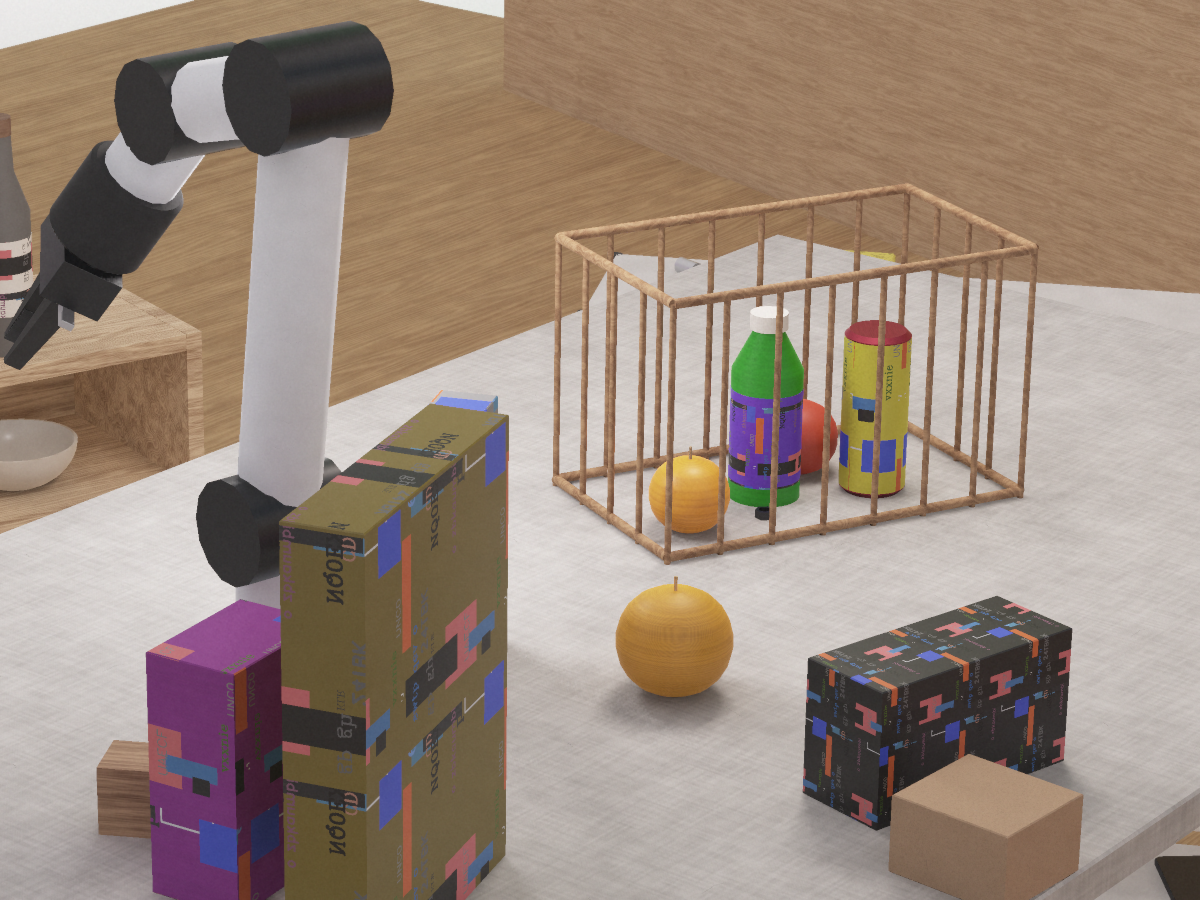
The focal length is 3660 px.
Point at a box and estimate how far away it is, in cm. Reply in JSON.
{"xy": [934, 704], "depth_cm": 235.3}
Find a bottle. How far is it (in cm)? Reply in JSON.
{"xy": [759, 415], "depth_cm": 285.8}
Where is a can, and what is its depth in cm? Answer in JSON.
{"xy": [864, 408], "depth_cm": 287.8}
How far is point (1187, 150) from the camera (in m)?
5.964
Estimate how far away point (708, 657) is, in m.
2.508
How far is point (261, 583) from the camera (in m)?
2.391
